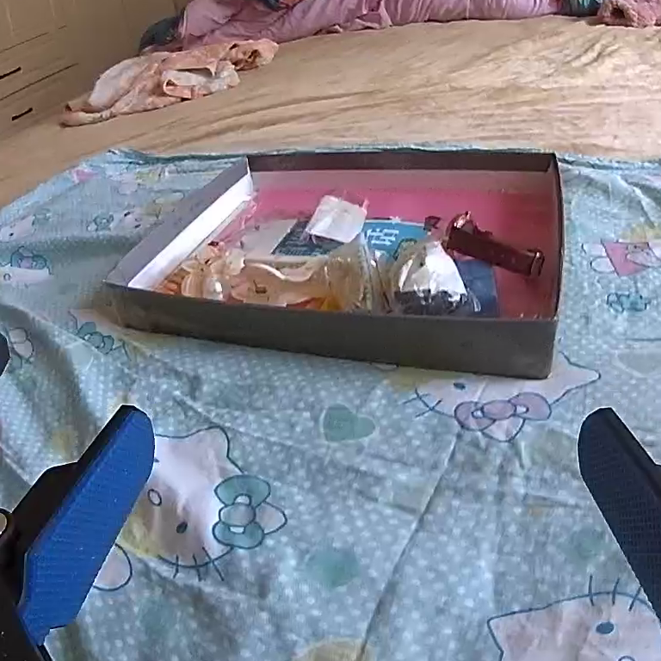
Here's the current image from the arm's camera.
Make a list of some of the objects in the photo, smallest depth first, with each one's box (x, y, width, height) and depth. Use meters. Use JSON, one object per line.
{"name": "grey shallow box", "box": [105, 151, 459, 228], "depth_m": 0.264}
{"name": "clear plastic bag", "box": [386, 237, 93, 79], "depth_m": 0.277}
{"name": "clear plastic bag", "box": [166, 235, 219, 77], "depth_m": 0.319}
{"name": "brown watch", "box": [424, 212, 121, 67], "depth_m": 0.335}
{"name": "peach patterned cloth", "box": [61, 39, 217, 87], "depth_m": 1.082}

